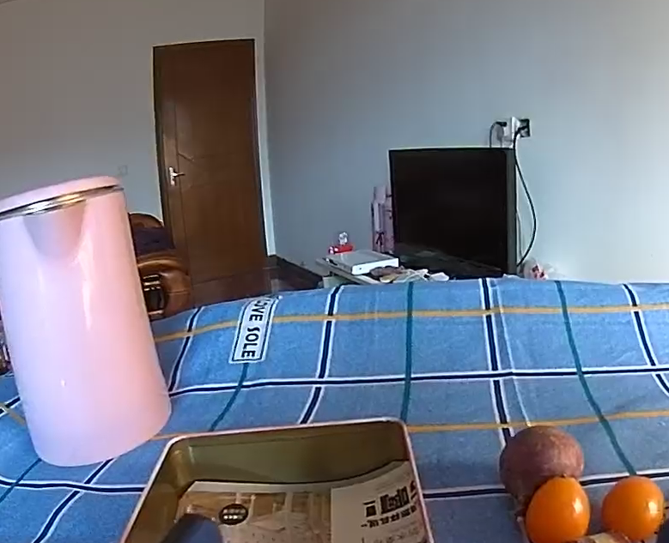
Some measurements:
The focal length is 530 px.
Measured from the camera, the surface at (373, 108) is 9.1 feet away.
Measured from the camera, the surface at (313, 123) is 11.6 feet away.
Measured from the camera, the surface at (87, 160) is 12.6 feet away.
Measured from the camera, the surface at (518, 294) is 1.7 feet away.
